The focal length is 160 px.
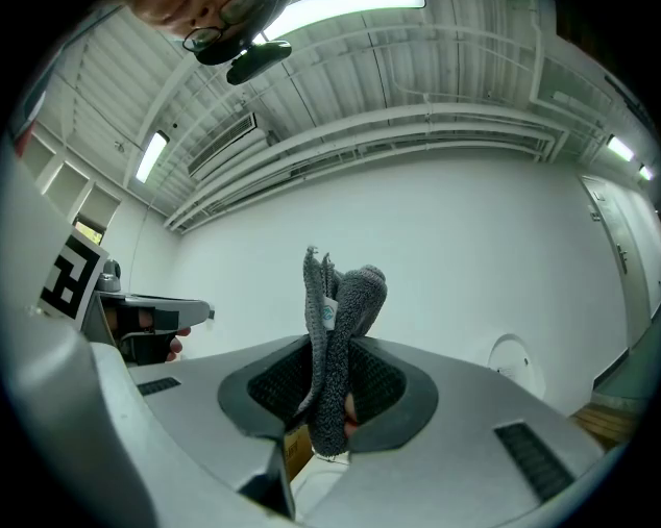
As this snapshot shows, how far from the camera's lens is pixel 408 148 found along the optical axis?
1.15 meters

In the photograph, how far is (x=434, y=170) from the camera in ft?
3.84

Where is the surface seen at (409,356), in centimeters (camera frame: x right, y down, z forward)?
(4.0, 4.8, 7.0)

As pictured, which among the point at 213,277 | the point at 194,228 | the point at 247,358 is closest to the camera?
the point at 247,358

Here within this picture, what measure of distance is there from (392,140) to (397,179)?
402 millimetres

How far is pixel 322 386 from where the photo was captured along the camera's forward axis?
3.41 inches

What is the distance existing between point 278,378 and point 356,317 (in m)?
0.06

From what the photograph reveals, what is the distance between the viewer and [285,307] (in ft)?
3.92

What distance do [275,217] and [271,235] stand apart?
24.6 centimetres

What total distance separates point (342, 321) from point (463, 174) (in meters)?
1.75

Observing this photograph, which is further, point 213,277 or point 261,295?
point 213,277

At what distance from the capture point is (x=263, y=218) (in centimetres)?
173.0

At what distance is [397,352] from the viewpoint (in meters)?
0.07

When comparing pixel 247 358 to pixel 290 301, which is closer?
pixel 247 358

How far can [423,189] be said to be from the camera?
1144 millimetres

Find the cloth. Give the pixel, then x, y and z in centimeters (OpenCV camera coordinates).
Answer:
(340,303), at (0.6, 2.6, 10.2)

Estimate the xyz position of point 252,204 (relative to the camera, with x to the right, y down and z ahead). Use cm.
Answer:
(-106.0, -80.5, 193.8)

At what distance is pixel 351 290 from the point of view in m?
0.10
